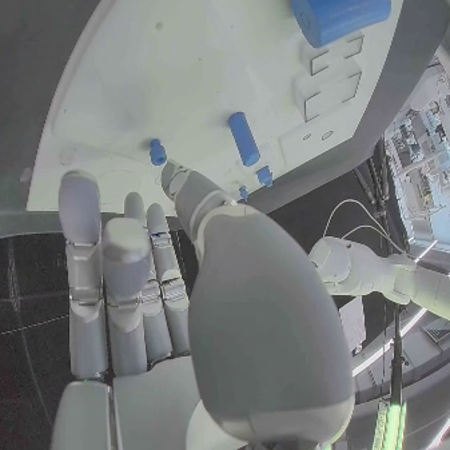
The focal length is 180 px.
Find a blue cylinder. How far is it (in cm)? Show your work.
Pixel: (238, 122)
Edges: (235, 114), (253, 164)
Size in the image = sqrt((253 - 235)^2 + (164 - 114)^2) = 53 px
Physical size ≈ 4.1 cm
Distance from the camera = focal length * physical size / size in the image = 180 * 4.1 / 53 = 13.9 cm
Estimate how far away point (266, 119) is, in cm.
17.5
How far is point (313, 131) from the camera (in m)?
0.215
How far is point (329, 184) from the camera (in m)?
0.659
